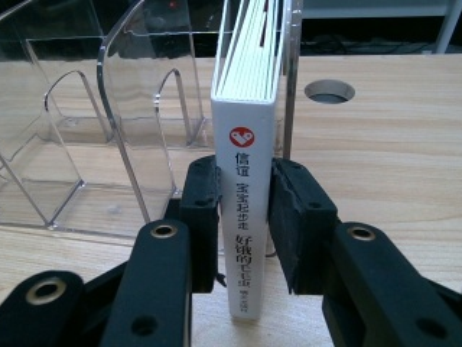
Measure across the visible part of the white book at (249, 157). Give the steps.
Physical size ≈ 1.7 cm
Endpoints: (215, 155), (272, 160)
Apparent size = sqrt((272 - 215)^2 + (160 - 155)^2) = 57 px
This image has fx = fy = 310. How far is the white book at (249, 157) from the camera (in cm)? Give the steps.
Distance from the camera = focal length * physical size / apparent size = 310 * 1.7 / 57 = 9.2 cm
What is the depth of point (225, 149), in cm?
9.0
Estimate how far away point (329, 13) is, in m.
1.541
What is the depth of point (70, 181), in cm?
23.8
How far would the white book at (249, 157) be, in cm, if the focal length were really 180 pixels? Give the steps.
Distance from the camera = focal length * physical size / apparent size = 180 * 1.7 / 57 = 5.4 cm
